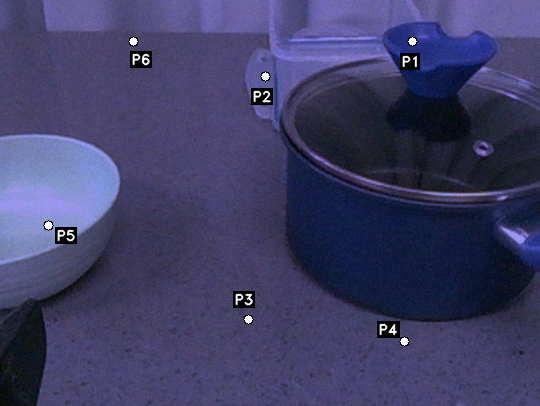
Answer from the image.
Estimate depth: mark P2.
From the look of it, mark P2 is 634 millimetres from the camera.

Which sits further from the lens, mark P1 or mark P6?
Measured from the camera, the farther of mark P6 and mark P1 is mark P6.

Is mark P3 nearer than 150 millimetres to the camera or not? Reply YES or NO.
NO.

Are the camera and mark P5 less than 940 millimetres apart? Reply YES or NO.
YES.

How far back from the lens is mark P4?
Along the camera's viewing axis, mark P4 is 367 millimetres out.

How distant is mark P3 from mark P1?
A string stretched from mark P1 to mark P3 would measure 178 millimetres.

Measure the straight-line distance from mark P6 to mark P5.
The actual distance between mark P6 and mark P5 is close to 347 millimetres.

